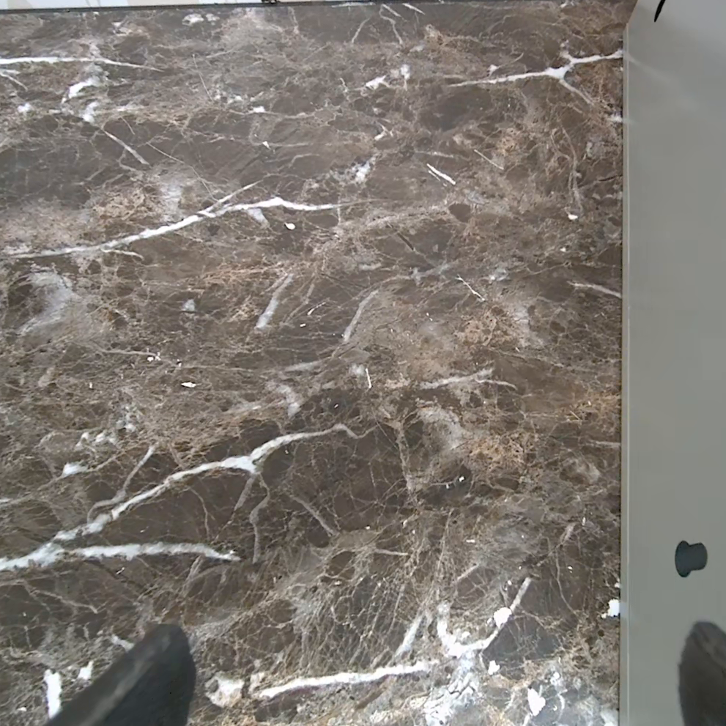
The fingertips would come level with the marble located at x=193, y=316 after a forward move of 23 centimeters.
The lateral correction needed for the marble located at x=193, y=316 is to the left.
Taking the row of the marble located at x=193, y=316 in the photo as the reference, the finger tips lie below it.
